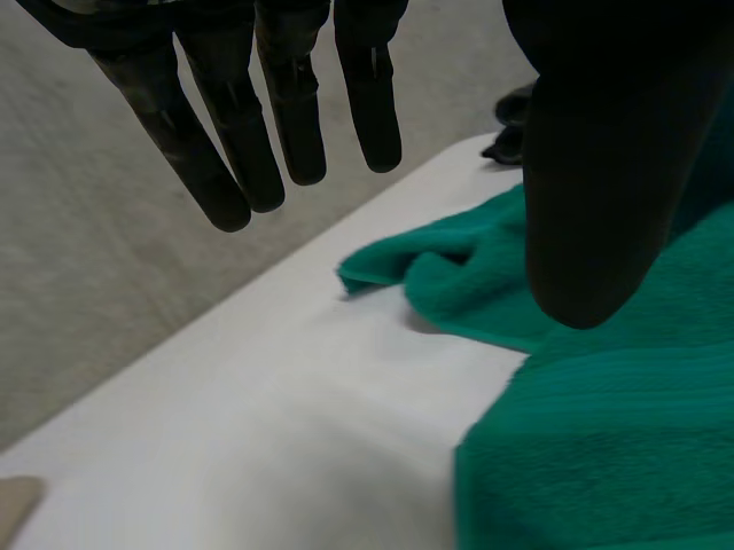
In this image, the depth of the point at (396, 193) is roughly 702 millimeters.
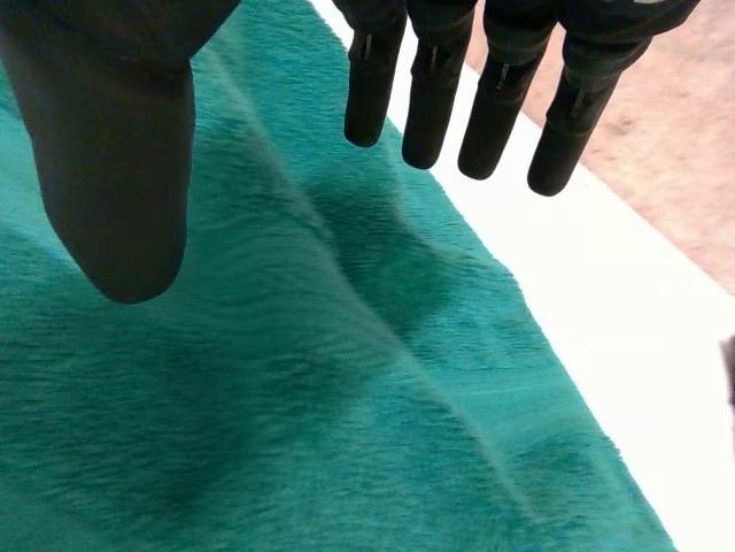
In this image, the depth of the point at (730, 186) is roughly 575 millimeters.
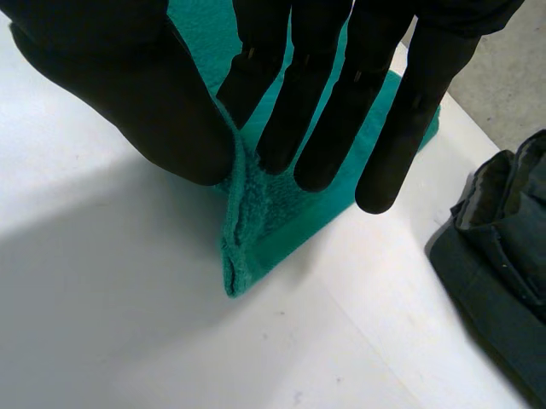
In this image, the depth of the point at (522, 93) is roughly 527 millimeters.
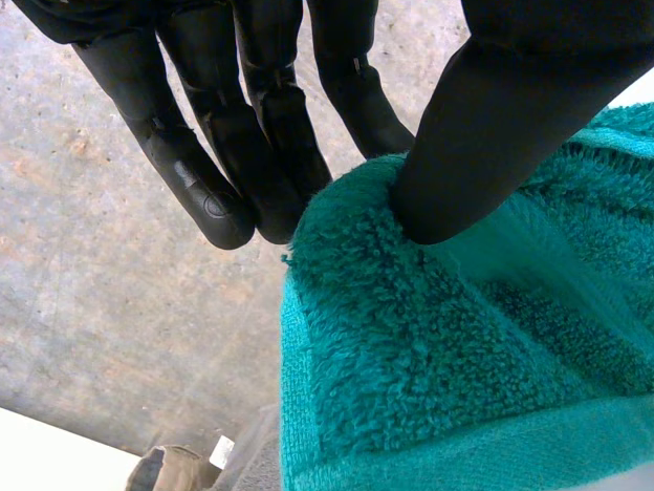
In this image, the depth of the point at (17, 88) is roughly 458 millimeters.
